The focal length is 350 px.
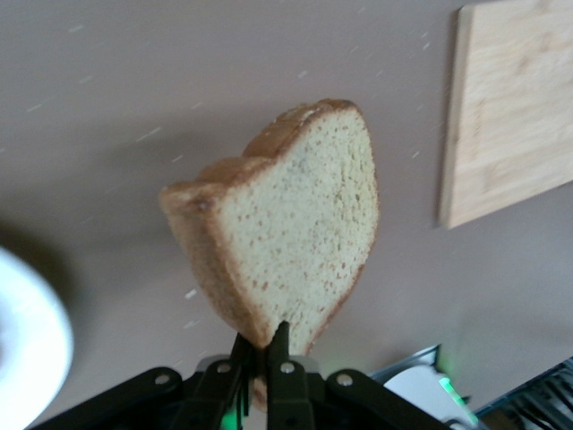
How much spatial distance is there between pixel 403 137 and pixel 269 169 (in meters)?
0.265

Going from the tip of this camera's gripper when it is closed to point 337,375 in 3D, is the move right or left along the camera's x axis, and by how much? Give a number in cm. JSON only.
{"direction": "right", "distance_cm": 2.7}

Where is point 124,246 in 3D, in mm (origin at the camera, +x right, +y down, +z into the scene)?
(-137, 25, 288)

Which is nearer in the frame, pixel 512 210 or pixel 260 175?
pixel 260 175

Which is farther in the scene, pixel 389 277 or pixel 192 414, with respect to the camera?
pixel 389 277

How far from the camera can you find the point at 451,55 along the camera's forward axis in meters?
0.340

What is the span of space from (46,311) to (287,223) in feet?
0.718

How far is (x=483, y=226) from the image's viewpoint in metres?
0.472

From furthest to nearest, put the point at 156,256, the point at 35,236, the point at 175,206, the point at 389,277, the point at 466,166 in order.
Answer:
the point at 389,277, the point at 466,166, the point at 156,256, the point at 35,236, the point at 175,206

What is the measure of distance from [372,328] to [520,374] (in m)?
0.507

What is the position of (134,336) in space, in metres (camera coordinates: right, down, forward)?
(-0.146, 0.114, 0.326)

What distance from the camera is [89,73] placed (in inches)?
9.10

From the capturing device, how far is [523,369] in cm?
73.0

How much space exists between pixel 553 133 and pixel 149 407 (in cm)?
52.4

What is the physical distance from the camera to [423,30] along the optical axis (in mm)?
317

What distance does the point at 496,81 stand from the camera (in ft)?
1.178

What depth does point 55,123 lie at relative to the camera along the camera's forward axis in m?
0.235

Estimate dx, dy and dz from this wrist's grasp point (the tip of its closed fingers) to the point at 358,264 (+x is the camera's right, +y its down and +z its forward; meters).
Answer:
(0.054, -0.030, 0.047)

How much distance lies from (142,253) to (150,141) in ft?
0.319

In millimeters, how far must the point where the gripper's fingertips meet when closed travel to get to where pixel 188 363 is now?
242

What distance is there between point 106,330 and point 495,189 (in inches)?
18.06

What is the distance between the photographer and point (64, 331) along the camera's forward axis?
0.860 feet

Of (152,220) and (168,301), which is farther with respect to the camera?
(168,301)

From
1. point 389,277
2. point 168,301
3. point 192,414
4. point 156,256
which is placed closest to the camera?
point 192,414

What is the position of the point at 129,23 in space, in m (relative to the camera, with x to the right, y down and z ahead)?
(-0.106, -0.129, 0.229)

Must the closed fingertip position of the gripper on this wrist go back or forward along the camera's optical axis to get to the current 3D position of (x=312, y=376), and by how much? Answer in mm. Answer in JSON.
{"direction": "back", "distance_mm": 45}

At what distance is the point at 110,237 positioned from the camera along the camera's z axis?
28.1 centimetres
